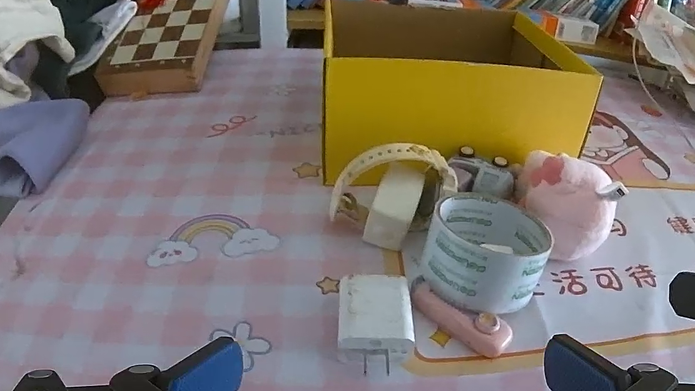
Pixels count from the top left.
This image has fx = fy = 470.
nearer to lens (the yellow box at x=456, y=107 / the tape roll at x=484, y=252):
the tape roll
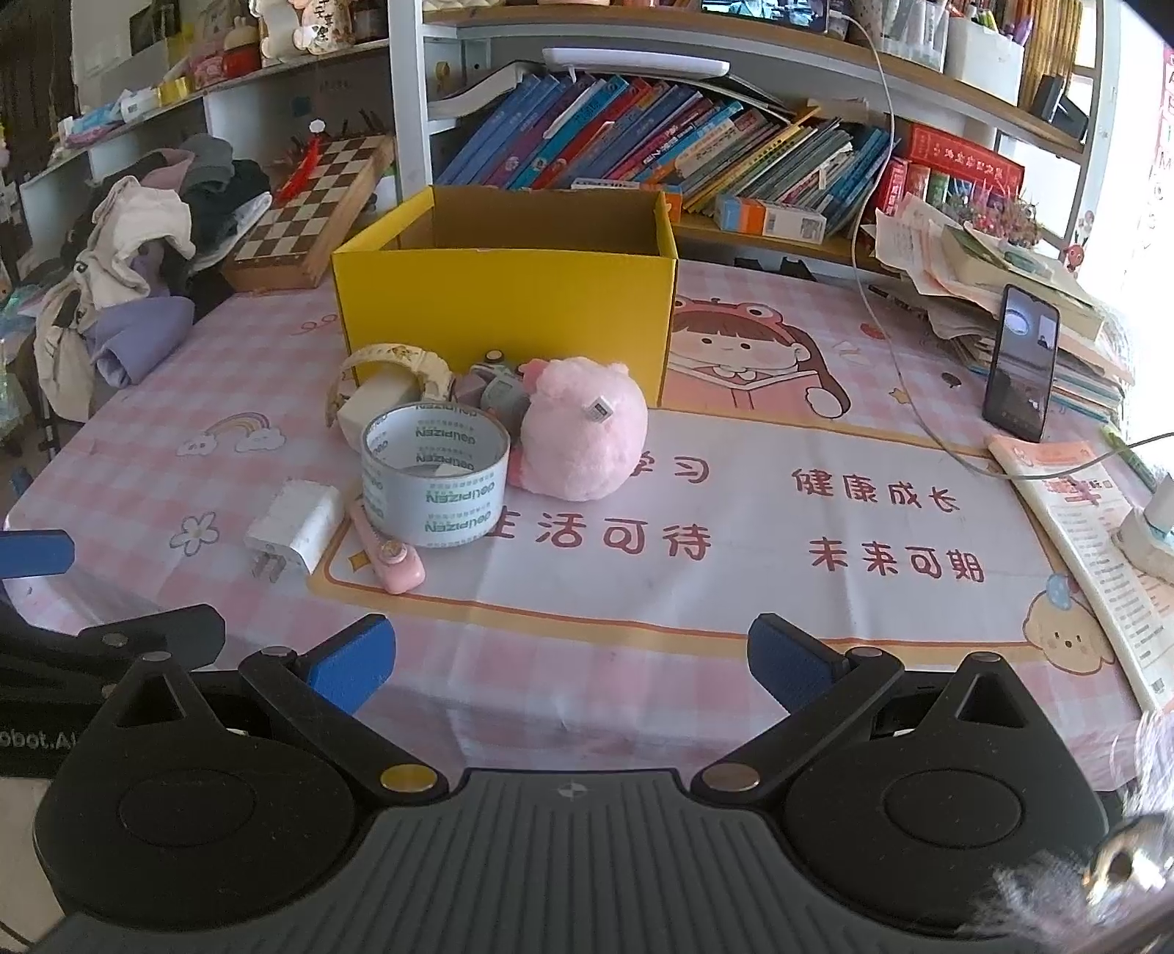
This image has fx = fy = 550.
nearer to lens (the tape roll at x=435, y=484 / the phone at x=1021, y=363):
the tape roll
